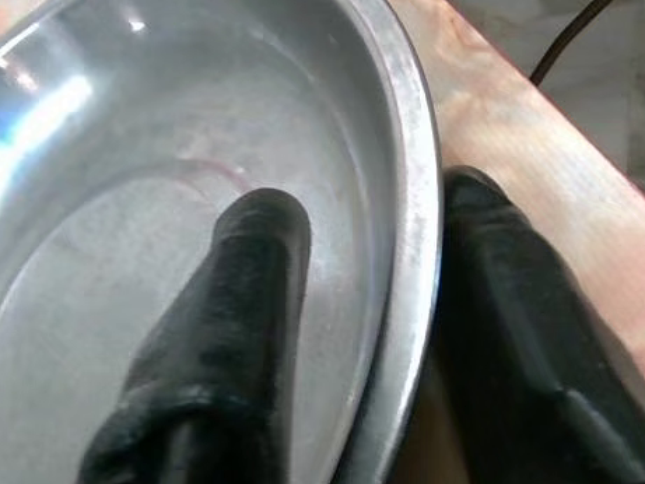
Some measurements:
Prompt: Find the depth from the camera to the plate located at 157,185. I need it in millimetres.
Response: About 161 mm.

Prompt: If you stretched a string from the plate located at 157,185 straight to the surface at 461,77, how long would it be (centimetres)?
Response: About 8.6 cm.

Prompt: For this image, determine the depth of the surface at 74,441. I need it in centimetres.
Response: The surface at 74,441 sits about 13.4 cm away.

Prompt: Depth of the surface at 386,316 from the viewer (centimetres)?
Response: 7.0 cm or so.

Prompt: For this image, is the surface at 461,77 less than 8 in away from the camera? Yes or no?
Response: yes

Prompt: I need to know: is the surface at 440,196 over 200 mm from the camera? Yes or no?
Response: no

